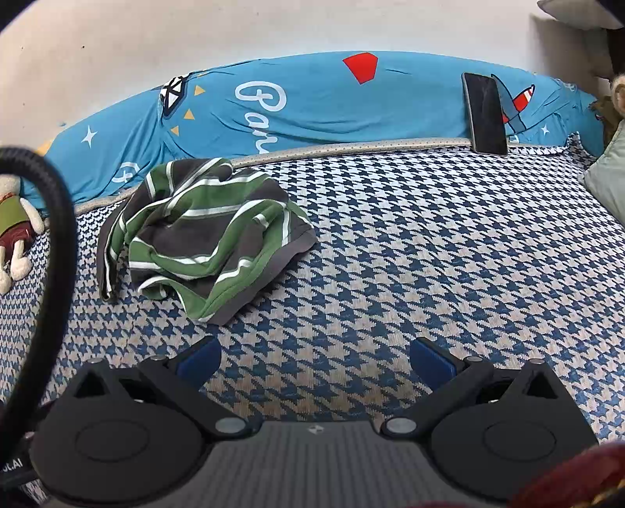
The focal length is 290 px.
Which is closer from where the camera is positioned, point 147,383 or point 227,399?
point 147,383

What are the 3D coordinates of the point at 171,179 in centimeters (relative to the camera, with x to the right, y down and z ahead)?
(-16.6, -10.6, 29.8)

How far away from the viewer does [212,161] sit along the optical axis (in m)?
0.299

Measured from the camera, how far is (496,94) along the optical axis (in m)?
0.398

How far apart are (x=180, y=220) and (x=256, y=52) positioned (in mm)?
415

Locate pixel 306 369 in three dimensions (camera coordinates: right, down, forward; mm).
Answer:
(-6, 77, 219)

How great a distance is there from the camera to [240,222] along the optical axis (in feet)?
0.809

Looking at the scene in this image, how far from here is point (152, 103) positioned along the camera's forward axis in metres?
0.399

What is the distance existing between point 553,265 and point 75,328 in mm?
575

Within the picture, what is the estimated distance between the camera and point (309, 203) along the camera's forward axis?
1.170 feet

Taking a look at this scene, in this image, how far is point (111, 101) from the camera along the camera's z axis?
44.7 centimetres

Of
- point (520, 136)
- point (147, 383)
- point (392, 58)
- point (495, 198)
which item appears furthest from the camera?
point (520, 136)

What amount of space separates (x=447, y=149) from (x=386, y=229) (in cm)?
26.0

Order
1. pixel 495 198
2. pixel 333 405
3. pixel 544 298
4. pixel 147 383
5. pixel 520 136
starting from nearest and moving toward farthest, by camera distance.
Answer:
pixel 147 383 < pixel 333 405 < pixel 544 298 < pixel 495 198 < pixel 520 136

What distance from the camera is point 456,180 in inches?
14.56

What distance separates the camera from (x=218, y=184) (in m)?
0.260

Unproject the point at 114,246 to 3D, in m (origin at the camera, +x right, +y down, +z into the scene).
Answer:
(-0.231, -0.029, 0.279)

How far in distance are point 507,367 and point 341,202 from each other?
10.33 inches

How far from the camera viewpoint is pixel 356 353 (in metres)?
0.224

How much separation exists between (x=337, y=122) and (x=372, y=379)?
408mm

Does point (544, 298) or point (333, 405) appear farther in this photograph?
point (544, 298)

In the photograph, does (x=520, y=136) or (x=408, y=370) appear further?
(x=520, y=136)

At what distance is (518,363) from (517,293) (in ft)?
0.256
